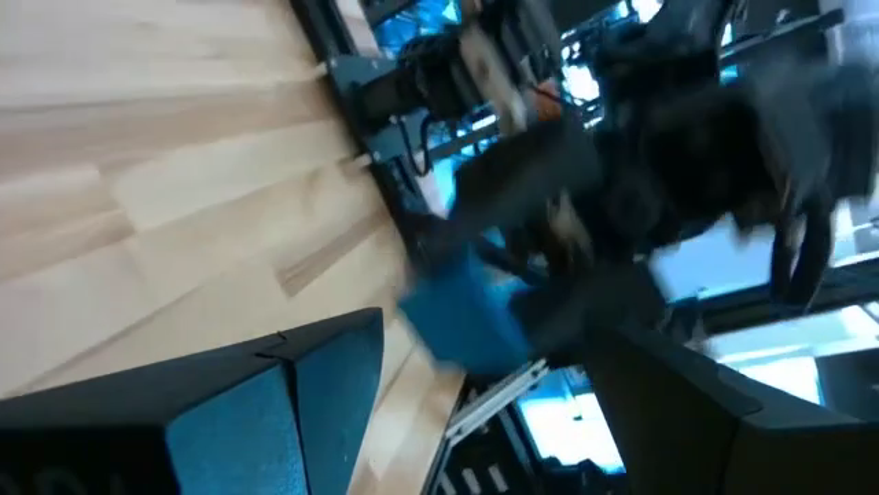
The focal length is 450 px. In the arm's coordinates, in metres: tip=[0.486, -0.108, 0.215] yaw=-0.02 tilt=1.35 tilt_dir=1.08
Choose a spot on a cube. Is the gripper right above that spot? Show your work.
Cube: at (460, 310)
Where the gripper would land: (1, 451)
Gap right in the image ≈ 0.006 m
Gap up in the image ≈ 0.012 m
Image right, in the arm's axes = (cos(yaw), sin(yaw)) = (cos(-0.02), sin(-0.02)) = (1.000, -0.020)
Image up, in the arm's axes = (-sin(yaw), cos(yaw)) = (0.020, 1.000)
Move = gap right × image right + gap up × image up = 0.006 × (1.000, -0.020) + 0.012 × (0.020, 1.000) = (0.006, 0.012) m
Target = tip + move = (0.486, -0.108) + (0.006, 0.012) = (0.492, -0.096) m
Length of the move = √(0.006² + 0.012²) = 0.013 m
Lined up (within 0.02 m)? 0.013 < 0.02, so yes
